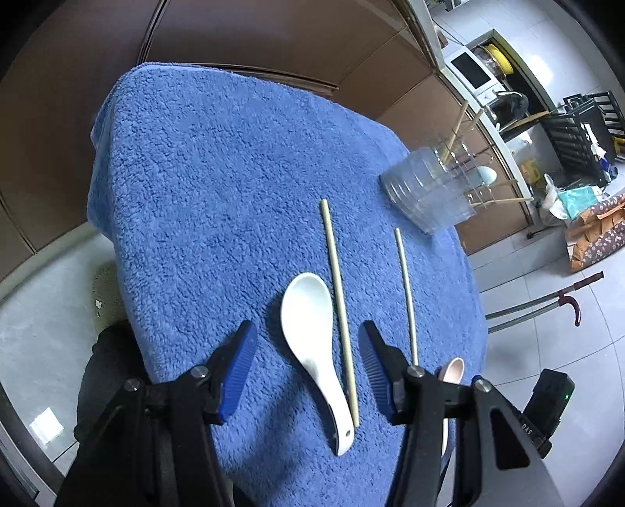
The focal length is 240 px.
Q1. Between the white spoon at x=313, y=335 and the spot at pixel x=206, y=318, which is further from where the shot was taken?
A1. white spoon at x=313, y=335

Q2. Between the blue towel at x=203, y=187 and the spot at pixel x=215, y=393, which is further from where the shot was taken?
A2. blue towel at x=203, y=187

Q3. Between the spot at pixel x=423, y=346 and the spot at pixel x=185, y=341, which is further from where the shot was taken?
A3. spot at pixel x=423, y=346

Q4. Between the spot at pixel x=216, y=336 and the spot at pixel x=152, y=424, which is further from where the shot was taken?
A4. spot at pixel x=216, y=336

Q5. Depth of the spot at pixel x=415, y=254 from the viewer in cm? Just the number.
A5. 30.9

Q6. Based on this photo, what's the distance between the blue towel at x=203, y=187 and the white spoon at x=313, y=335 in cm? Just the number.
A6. 12.3

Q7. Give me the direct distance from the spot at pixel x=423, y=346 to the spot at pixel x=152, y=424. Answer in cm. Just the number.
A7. 27.1

